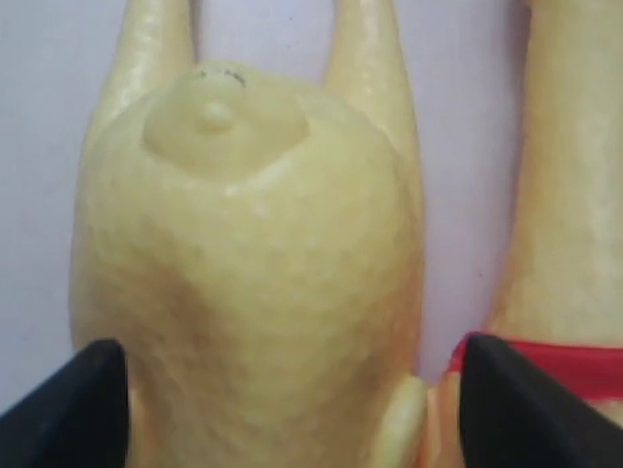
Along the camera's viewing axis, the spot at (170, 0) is 6.5 inches out.
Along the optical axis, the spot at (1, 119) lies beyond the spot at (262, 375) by 3.0 inches.
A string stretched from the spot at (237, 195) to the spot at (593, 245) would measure 3.2 inches.
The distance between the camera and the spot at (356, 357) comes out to 4.7 inches.
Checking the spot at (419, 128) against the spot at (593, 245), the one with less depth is the spot at (593, 245).
